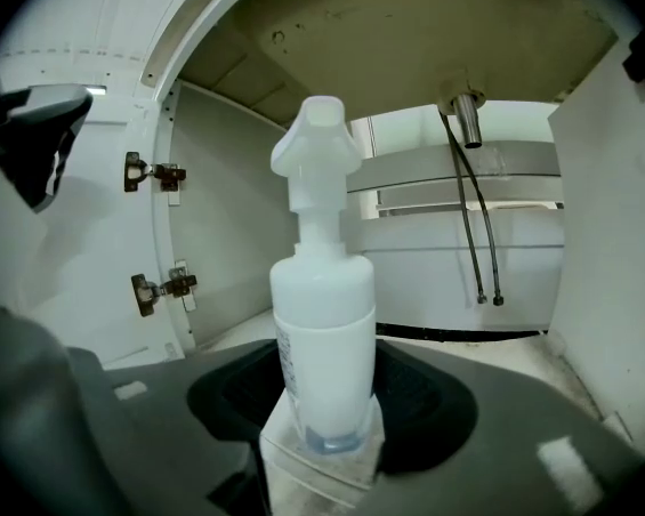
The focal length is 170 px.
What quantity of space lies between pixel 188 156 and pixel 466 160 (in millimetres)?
574

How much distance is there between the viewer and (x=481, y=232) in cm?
33.7

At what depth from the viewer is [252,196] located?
1.267 ft

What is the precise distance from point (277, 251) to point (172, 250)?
0.849 ft

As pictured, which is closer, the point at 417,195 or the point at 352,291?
the point at 352,291

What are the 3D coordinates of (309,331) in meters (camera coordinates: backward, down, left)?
(-0.064, 0.029, 0.005)

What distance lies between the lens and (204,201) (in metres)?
0.286

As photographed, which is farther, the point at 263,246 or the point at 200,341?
the point at 263,246

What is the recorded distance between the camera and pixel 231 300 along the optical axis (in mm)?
337

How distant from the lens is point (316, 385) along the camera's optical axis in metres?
0.068

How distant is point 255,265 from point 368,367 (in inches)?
14.64

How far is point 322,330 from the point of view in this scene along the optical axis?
6.3 centimetres

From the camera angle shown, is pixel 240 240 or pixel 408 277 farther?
pixel 408 277

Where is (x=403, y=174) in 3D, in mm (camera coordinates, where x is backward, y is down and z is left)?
(-381, -211, -203)

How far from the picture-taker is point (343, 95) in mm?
251

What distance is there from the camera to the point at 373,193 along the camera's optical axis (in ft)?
1.843

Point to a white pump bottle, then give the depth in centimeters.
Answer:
[321,304], 6.2 centimeters

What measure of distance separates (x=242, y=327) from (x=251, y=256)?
0.160 meters
